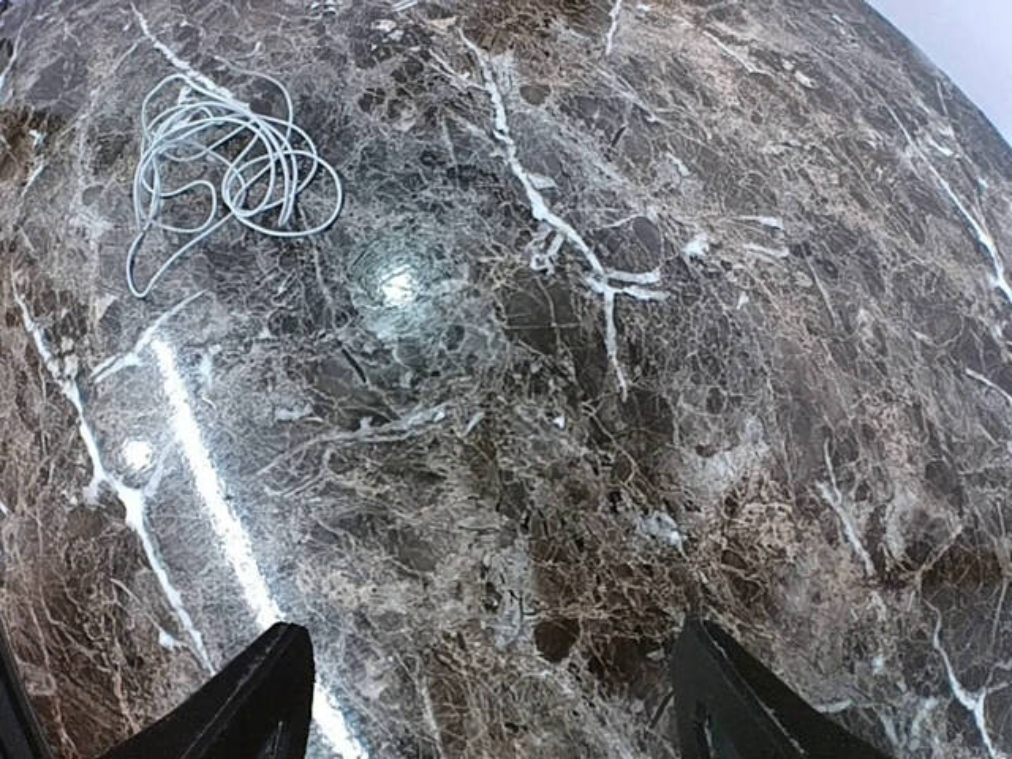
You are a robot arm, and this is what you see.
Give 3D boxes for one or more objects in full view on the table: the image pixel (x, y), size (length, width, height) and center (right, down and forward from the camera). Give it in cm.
1. white cable: [266, 160]; [15.5, 12.3, 2.3]; [-15.0, -13.2, 23.4] cm

